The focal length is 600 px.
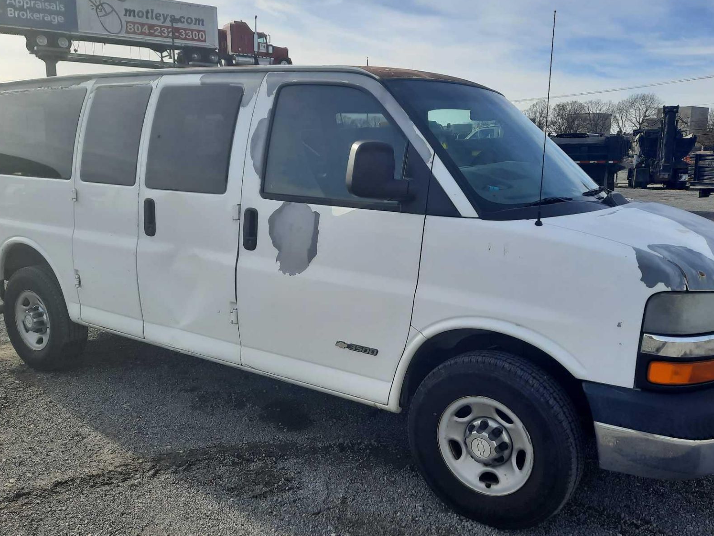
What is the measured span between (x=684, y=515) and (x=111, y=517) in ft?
9.34

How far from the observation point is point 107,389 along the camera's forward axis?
4.52 meters

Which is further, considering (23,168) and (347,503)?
(23,168)

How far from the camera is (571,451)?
2.55 meters

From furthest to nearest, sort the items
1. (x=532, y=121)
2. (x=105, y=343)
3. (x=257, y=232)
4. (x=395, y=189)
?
(x=105, y=343)
(x=532, y=121)
(x=257, y=232)
(x=395, y=189)

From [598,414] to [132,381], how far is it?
139 inches

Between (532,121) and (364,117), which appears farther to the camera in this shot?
(532,121)

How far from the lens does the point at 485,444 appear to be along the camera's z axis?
2743 mm

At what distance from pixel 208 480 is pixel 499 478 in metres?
1.57

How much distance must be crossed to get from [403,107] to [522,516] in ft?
6.63

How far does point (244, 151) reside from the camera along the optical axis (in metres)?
3.46

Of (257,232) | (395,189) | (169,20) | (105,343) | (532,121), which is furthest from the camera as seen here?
(169,20)

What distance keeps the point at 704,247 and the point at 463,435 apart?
1.40 metres

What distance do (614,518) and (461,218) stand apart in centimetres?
168

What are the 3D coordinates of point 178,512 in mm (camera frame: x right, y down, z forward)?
(-890, 1221, 3004)

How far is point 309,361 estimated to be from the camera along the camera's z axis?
331 cm

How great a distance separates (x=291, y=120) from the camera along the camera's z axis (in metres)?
3.36

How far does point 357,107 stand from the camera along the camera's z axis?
3.17 meters

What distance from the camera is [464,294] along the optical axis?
2.78 metres

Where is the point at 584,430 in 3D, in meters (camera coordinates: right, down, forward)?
(1.06, 0.76, 2.80)

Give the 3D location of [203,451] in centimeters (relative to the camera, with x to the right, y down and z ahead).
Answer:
(-92, 110, 361)

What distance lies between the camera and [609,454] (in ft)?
8.24

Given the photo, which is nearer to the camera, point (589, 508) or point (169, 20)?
point (589, 508)
